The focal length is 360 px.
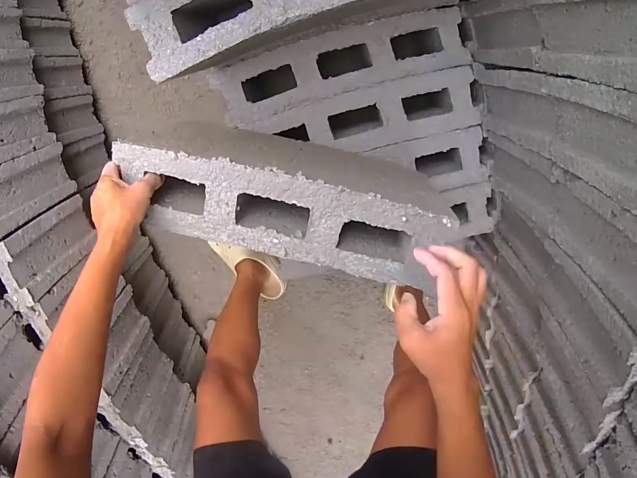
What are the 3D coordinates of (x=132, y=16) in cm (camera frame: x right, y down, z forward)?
(-18.9, -23.6, 28.8)

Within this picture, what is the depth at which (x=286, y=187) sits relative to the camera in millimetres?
369

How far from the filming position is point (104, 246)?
0.31 meters

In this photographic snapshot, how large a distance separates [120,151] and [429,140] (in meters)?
0.44

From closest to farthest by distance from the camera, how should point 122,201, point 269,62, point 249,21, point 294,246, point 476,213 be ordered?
point 249,21
point 122,201
point 294,246
point 269,62
point 476,213

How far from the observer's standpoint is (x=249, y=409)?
0.50 metres

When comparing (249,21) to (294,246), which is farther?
(294,246)

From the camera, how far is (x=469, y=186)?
22.90 inches

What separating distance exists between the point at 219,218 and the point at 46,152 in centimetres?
35.9

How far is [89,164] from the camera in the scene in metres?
0.62

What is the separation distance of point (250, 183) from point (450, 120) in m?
0.35

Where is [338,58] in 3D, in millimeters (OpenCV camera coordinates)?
(42, -360, 657)

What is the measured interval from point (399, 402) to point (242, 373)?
25.2cm

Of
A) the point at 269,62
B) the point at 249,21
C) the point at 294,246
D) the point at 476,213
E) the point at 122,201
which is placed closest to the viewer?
the point at 249,21

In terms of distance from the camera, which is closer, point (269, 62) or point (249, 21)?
point (249, 21)

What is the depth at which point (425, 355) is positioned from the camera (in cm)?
29.3

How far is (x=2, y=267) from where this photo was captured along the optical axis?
35.0 cm

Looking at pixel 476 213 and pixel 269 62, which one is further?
pixel 476 213

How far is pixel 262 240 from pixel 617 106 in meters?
0.37

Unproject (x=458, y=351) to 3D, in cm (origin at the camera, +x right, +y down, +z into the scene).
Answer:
(12.1, 9.4, 28.5)

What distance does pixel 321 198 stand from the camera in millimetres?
372

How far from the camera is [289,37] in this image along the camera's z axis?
486 mm

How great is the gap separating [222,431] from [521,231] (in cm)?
54.8
